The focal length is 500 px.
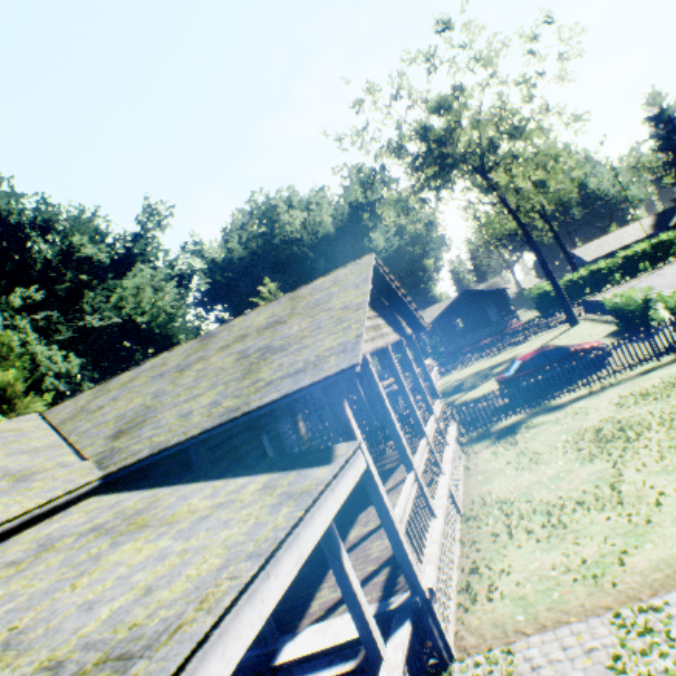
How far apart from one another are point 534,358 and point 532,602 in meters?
14.0

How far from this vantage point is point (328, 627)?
772 centimetres

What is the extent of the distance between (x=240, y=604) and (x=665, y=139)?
3631 inches

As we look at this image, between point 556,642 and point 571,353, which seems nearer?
point 556,642

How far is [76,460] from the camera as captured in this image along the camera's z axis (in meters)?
9.03

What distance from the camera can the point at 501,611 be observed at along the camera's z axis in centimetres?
792

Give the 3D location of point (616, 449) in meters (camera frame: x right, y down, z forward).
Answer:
(6.70, 2.64, 11.54)

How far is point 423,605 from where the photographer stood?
7363mm

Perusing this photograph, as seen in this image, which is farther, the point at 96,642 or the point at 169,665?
the point at 96,642

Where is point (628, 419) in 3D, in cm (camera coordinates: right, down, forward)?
(781, 217, 1280)

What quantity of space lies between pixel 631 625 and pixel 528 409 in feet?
40.9

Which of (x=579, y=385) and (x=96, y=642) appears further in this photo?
(x=579, y=385)

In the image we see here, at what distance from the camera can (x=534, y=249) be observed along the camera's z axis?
118ft

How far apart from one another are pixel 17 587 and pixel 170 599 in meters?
1.97

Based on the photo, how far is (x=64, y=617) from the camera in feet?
12.6

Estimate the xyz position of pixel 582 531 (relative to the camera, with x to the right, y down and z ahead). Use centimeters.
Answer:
(448, 349, 895)

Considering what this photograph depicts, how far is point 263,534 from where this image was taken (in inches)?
174

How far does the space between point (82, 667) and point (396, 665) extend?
4.40 meters

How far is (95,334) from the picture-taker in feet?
129

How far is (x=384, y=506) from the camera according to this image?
24.3ft

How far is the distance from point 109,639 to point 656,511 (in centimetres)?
867

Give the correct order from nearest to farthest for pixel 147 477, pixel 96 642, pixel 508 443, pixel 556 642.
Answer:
pixel 96 642 → pixel 556 642 → pixel 147 477 → pixel 508 443

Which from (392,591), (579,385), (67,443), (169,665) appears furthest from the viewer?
(579,385)
